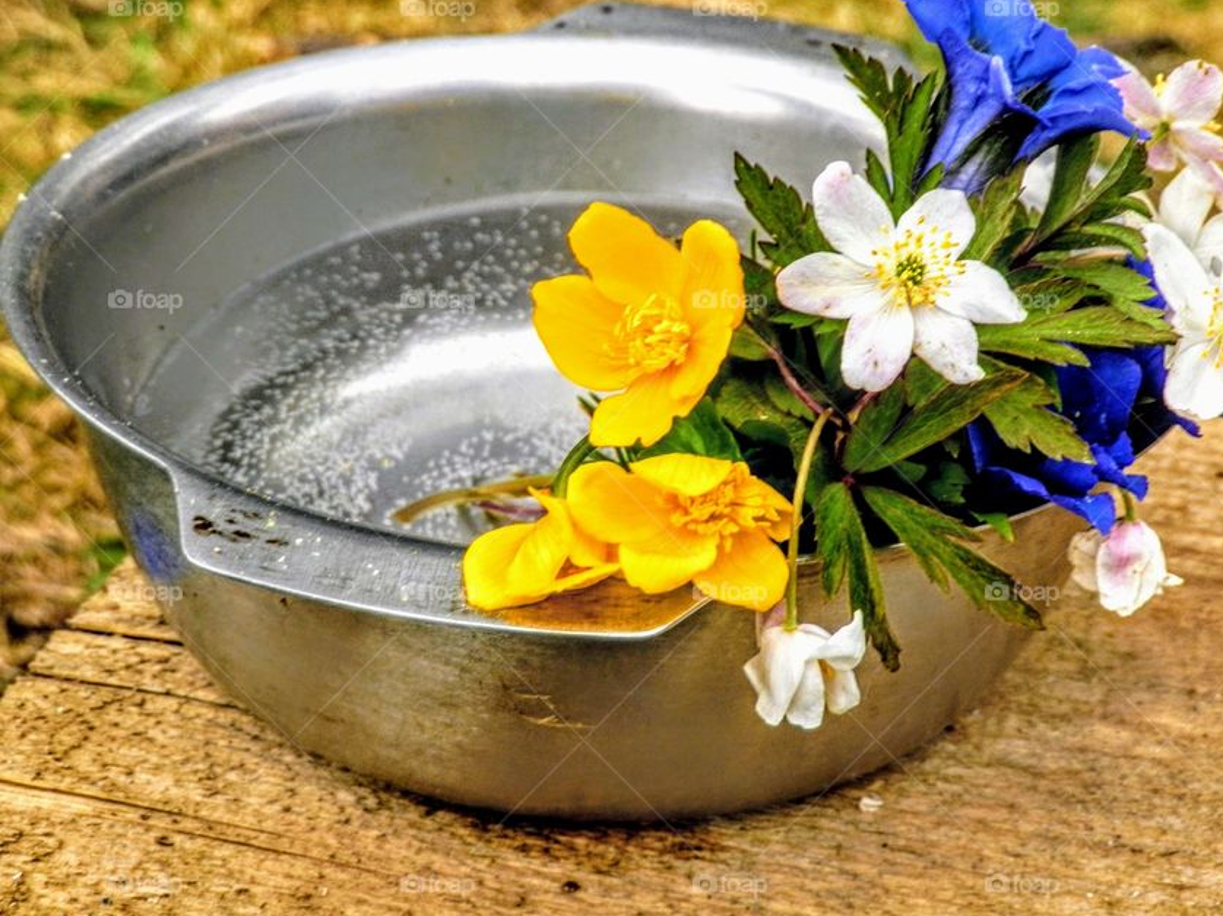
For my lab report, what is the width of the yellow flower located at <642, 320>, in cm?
It's about 3.8 centimeters across.
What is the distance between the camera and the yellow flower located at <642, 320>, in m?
About 0.422 meters from the camera.
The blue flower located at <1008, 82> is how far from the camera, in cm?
It's roughly 42.6 centimeters from the lens.
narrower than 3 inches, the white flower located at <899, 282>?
Yes
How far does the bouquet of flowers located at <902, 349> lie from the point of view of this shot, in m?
Looks like 0.403 meters.
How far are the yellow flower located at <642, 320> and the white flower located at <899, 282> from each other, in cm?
Roughly 4.5 centimeters.
